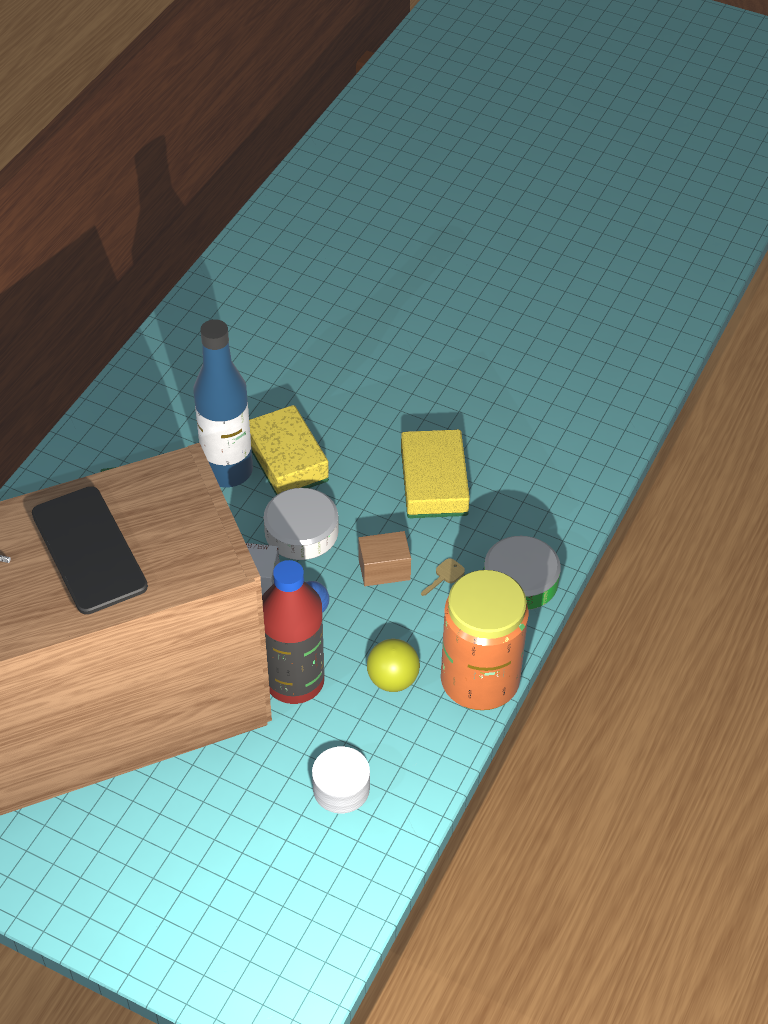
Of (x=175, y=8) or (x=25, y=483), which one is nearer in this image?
(x=25, y=483)

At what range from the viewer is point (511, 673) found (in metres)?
1.752

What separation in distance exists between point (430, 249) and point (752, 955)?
3.587ft

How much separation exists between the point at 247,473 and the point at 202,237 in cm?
64.9

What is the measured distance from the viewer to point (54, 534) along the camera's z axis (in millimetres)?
1608

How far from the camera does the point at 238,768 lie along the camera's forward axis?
174.6 cm

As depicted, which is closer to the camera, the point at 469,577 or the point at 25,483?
the point at 469,577

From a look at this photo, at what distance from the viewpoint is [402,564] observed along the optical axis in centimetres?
187.8

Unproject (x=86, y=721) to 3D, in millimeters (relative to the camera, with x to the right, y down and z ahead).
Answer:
(-291, 205, 1646)

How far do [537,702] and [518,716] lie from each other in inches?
1.61

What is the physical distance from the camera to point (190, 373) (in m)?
2.107

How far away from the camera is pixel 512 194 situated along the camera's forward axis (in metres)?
2.330

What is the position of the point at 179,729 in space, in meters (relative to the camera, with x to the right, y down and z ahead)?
(-0.209, 0.222, 1.721)

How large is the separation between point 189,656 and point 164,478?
0.586ft

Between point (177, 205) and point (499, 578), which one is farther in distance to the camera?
point (177, 205)

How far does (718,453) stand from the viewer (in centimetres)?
299.6

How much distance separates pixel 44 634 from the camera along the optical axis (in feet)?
5.066

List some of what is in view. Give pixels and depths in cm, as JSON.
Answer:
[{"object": "block", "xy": [384, 558], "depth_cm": 187.1}, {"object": "bottle", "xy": [222, 409], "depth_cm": 188.5}]
